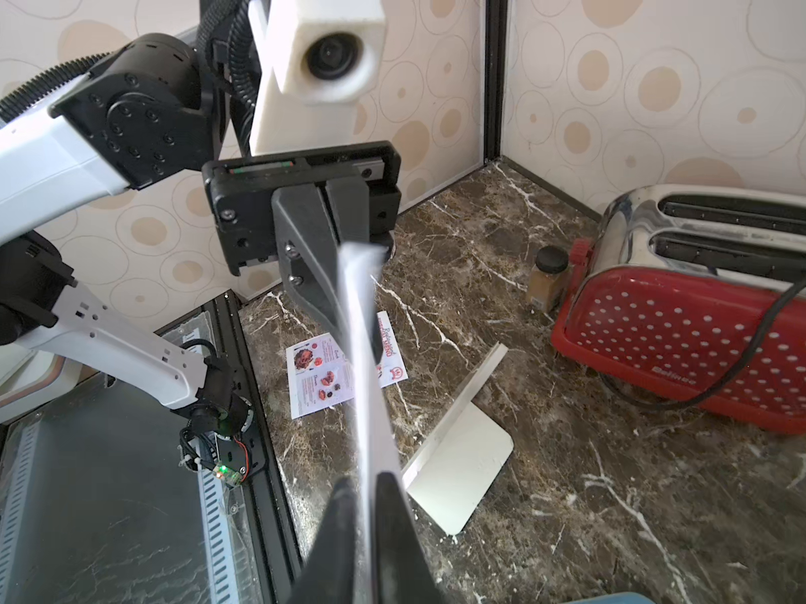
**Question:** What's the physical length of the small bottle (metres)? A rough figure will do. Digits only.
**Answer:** 0.10

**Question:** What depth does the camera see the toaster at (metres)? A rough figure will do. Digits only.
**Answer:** 0.36

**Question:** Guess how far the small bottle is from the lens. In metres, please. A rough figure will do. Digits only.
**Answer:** 0.51

